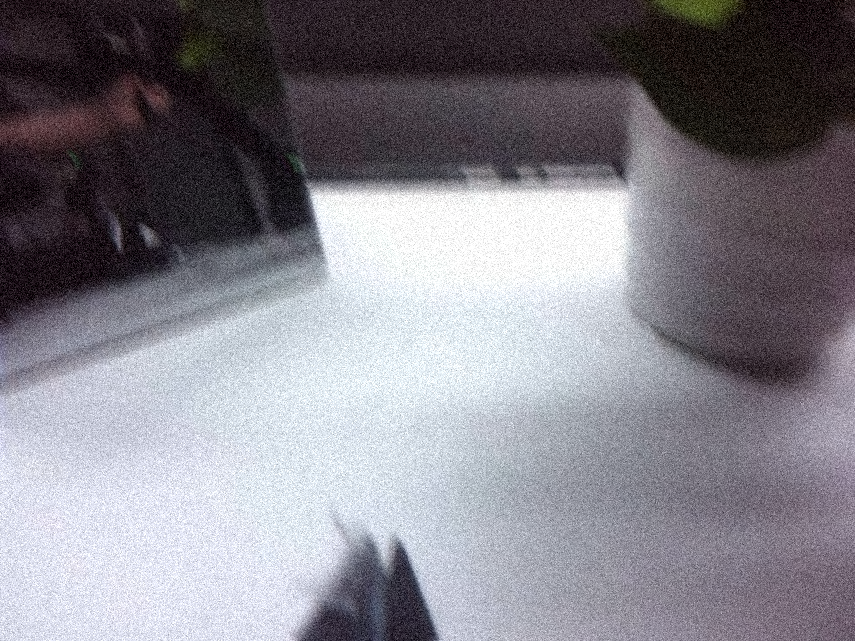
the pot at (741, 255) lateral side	right
